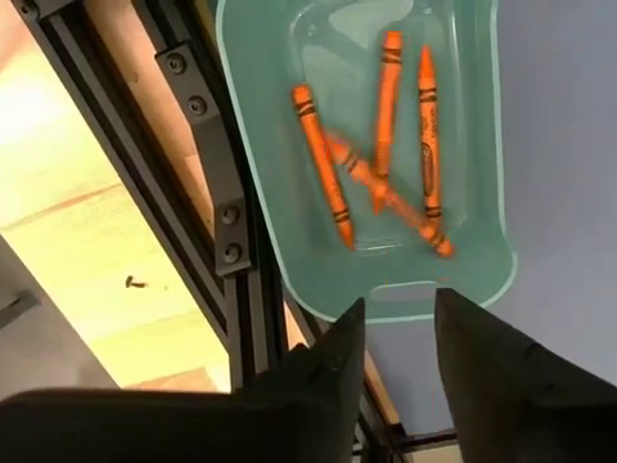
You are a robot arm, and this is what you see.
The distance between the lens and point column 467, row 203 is 22cm.
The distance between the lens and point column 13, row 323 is 122cm.
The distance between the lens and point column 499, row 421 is 6cm.
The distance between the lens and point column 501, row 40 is 19cm.
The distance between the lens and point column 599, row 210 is 21cm.
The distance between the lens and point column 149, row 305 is 31cm.
